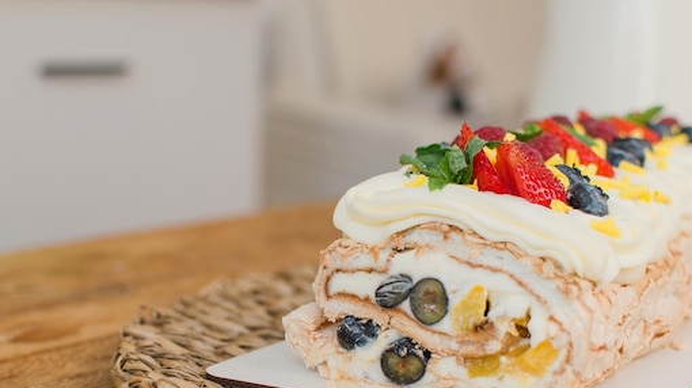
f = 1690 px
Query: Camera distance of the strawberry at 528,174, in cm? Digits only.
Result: 59.3
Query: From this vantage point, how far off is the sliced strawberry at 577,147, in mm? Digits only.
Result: 674
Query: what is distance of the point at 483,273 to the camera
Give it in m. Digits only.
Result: 0.586
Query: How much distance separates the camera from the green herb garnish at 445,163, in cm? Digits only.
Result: 60.5
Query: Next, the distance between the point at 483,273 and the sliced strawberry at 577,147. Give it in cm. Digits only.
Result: 11.2
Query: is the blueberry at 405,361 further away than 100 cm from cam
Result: no
